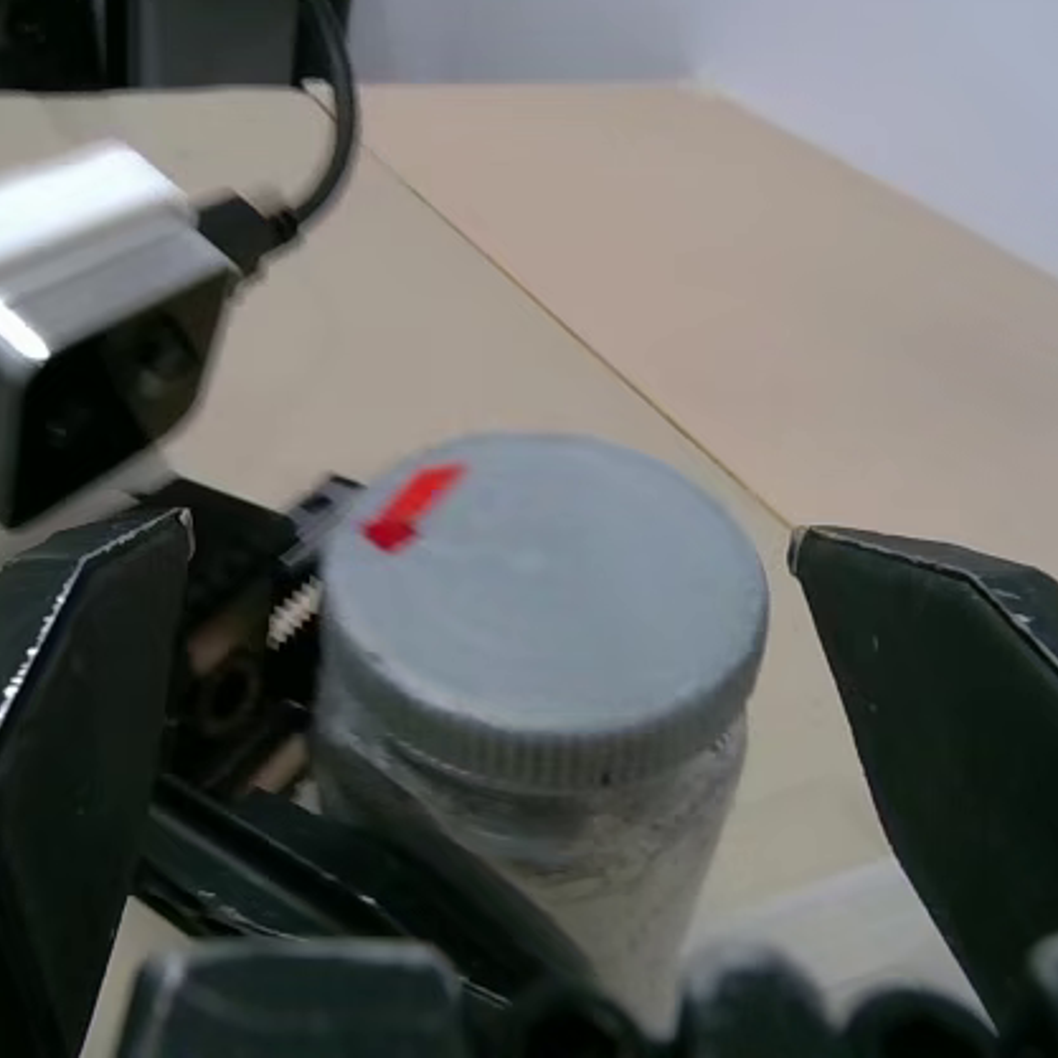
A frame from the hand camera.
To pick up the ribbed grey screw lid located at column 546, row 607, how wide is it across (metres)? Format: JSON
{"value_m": 0.048}
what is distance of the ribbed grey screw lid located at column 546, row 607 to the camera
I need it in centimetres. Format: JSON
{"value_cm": 10.8}
